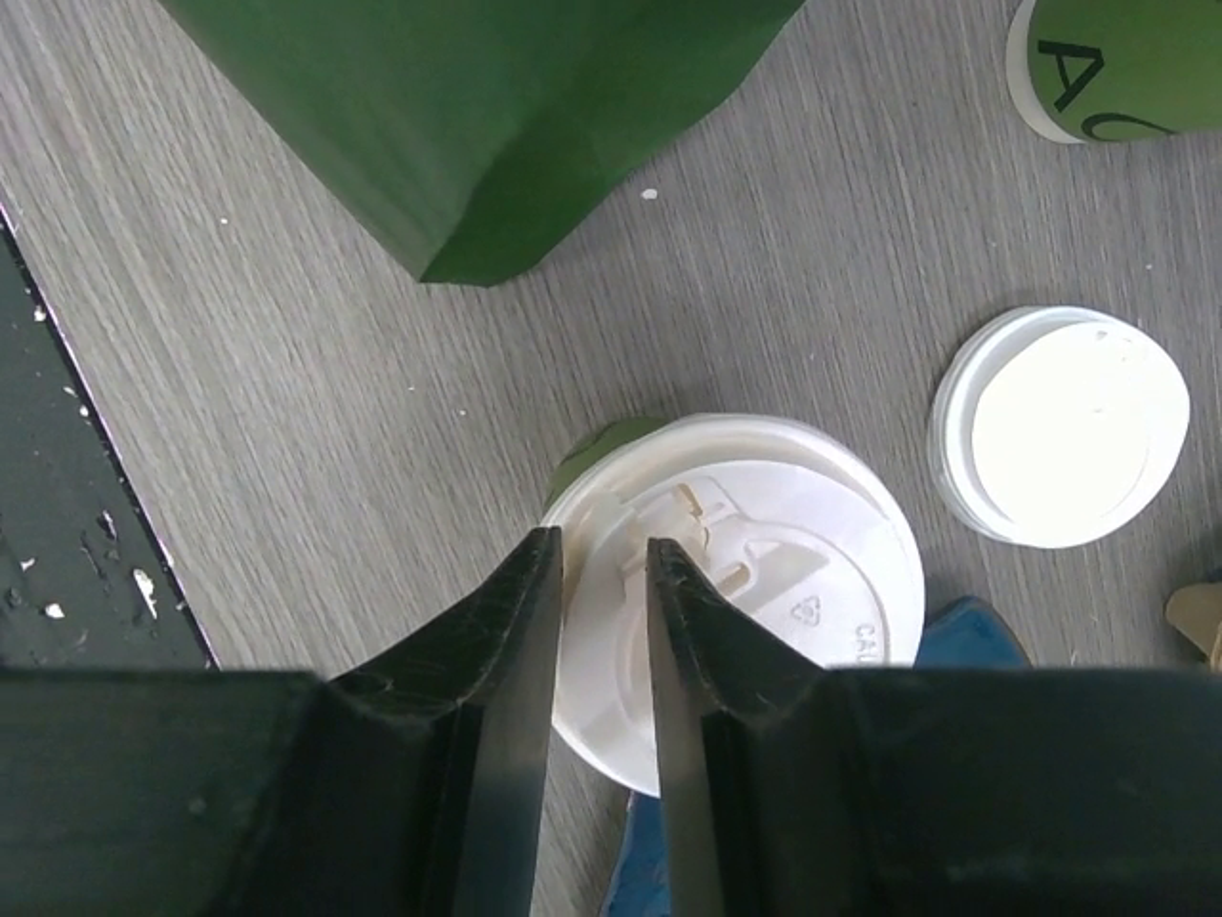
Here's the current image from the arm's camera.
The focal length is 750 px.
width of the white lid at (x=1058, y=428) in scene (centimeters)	9.0
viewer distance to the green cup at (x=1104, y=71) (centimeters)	22.4
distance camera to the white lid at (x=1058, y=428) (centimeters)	26.5
